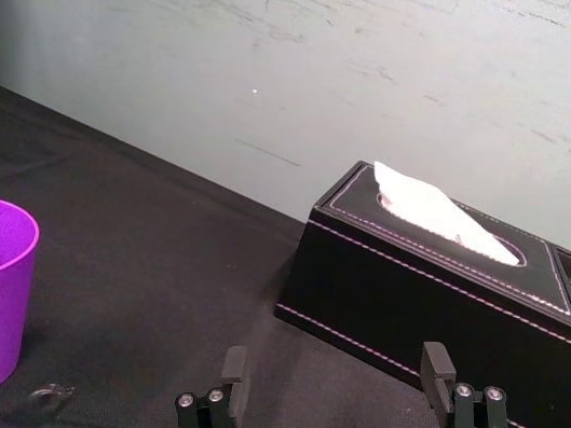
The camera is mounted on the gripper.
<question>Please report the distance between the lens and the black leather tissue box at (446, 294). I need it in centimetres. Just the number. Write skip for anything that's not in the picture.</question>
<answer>25.3</answer>
